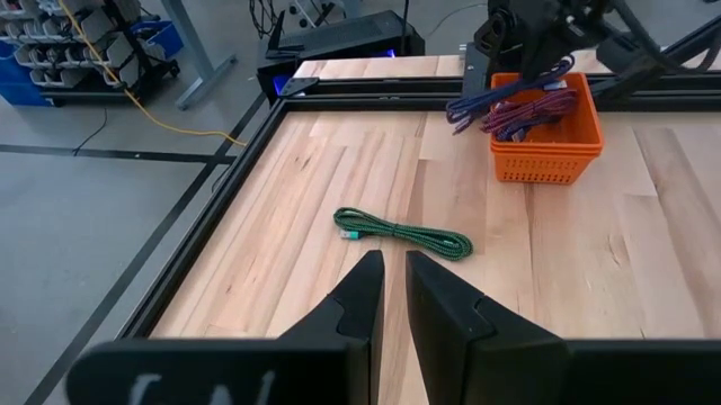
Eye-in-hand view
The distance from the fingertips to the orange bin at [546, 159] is 36.2 centimetres.
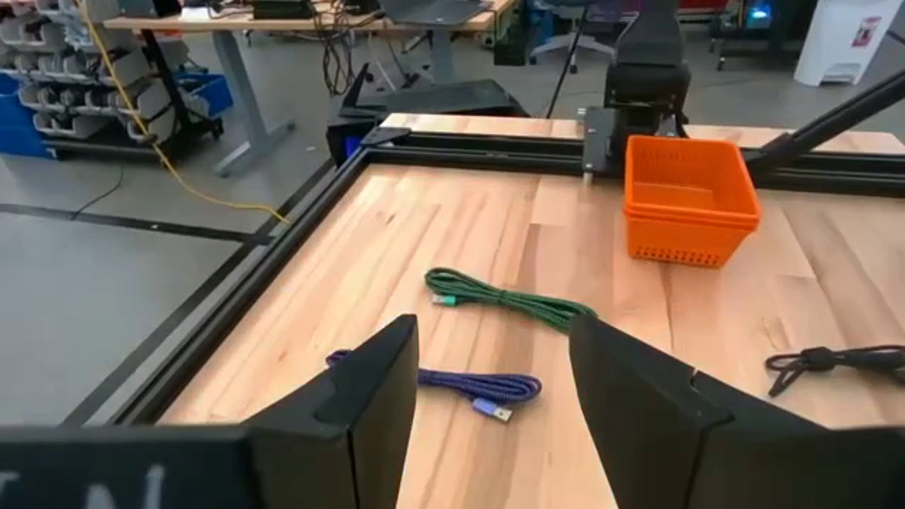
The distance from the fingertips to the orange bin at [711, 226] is 38.1 centimetres.
